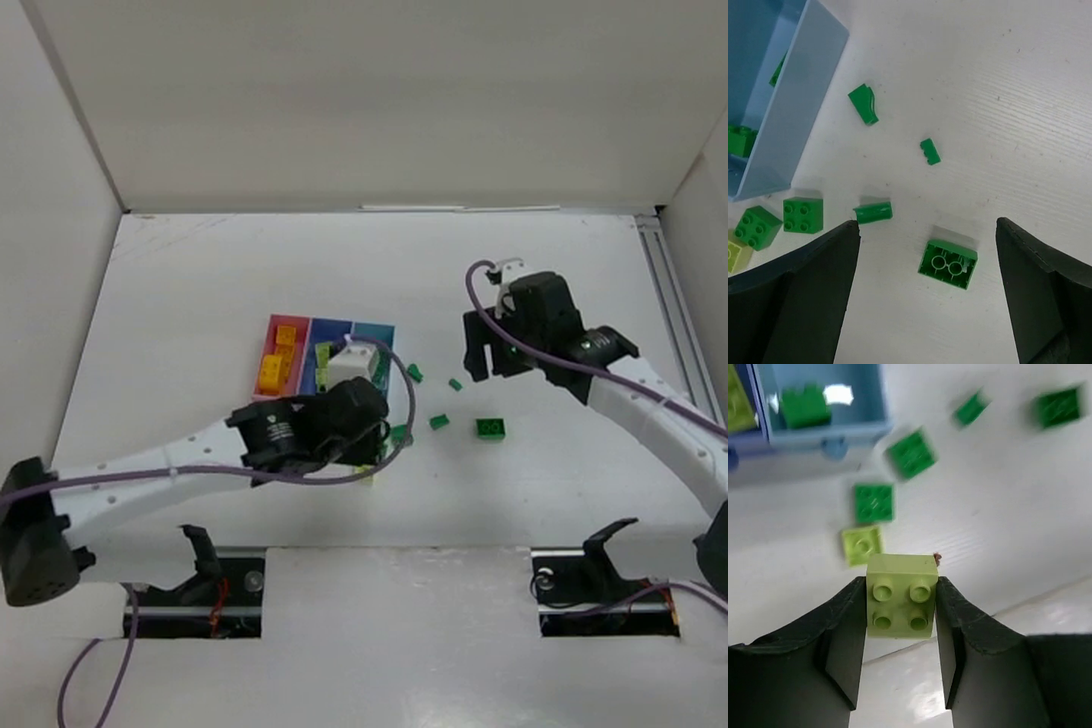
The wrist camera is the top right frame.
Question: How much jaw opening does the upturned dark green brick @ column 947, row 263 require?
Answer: 0.047 metres.

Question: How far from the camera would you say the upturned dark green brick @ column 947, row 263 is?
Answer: 0.277 metres.

